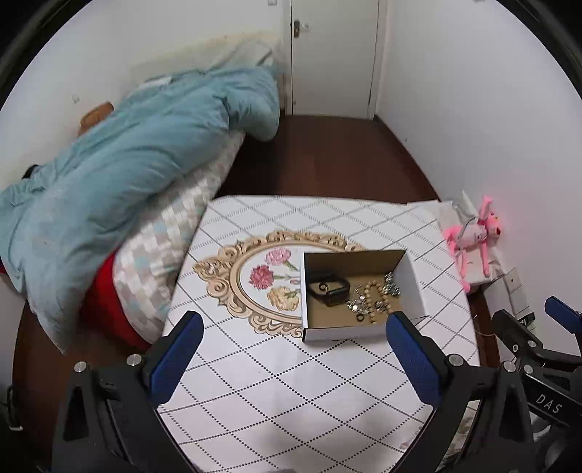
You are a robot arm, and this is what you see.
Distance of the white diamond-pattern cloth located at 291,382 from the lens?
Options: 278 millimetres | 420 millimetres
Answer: 278 millimetres
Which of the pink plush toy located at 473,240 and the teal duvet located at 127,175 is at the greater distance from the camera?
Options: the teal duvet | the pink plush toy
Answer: the pink plush toy
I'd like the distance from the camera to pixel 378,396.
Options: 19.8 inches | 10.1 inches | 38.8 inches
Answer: 10.1 inches
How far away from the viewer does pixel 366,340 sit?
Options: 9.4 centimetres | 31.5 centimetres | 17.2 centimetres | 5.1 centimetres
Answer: 31.5 centimetres
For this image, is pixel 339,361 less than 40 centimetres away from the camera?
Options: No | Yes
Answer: Yes
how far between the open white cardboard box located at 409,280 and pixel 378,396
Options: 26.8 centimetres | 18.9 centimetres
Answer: 18.9 centimetres
